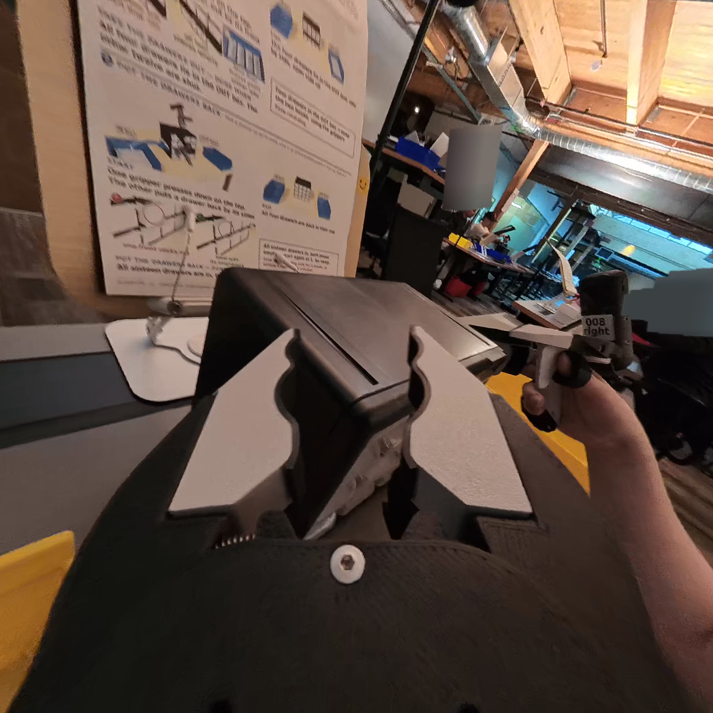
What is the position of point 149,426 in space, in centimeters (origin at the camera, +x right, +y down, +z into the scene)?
(-22.5, 7.6, 32.5)

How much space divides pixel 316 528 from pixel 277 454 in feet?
0.663

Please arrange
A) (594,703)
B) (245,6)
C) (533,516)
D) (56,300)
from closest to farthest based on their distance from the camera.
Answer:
1. (594,703)
2. (533,516)
3. (245,6)
4. (56,300)

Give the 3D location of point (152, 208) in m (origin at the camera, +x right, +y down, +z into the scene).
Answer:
(-0.175, -0.127, 0.256)

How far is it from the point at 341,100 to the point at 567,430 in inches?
18.94

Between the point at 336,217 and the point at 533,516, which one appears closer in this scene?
the point at 533,516

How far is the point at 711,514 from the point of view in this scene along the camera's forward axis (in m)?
2.335

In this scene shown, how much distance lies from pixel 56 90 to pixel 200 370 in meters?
0.209

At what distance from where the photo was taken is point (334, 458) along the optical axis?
16.8 cm

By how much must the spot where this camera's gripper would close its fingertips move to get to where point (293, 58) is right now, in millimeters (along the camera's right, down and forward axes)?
(-64, -292, 155)

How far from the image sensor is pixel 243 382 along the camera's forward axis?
0.098 metres

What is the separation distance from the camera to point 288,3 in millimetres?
295

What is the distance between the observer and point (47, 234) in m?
0.218

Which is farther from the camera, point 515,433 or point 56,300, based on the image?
point 56,300

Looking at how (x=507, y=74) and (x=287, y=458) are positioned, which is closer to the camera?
(x=287, y=458)

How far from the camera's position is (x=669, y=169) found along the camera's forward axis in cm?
421.1

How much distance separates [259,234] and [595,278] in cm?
38.9

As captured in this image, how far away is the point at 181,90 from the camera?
24.5cm

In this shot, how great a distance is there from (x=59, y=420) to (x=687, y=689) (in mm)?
685

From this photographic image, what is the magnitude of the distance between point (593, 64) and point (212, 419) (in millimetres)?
6220

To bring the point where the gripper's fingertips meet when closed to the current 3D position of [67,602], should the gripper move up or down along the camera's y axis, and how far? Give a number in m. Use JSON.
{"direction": "down", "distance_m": 0.055}

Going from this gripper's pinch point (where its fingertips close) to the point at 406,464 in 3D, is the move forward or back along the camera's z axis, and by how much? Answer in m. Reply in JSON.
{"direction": "back", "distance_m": 0.081}

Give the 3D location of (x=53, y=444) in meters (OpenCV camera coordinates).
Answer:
(-0.277, 0.080, 0.273)

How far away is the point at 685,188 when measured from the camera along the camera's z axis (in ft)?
14.888

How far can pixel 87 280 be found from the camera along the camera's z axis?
0.241 meters

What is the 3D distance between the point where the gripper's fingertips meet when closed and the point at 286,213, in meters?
0.262

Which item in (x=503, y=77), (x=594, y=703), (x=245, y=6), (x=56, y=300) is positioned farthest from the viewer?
(x=503, y=77)
